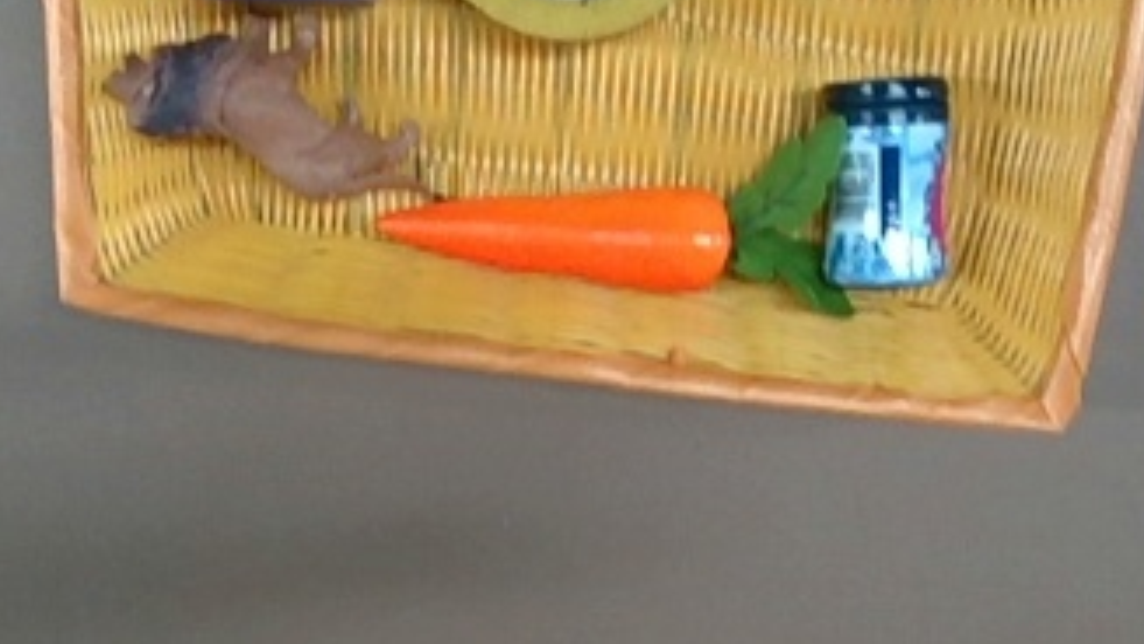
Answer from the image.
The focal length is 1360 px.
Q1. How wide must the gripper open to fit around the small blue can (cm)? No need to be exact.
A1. The small blue can: about 4 cm.

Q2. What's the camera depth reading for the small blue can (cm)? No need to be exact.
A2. Around 52 cm.

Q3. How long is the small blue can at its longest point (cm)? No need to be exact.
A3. I'd guess 8 cm.

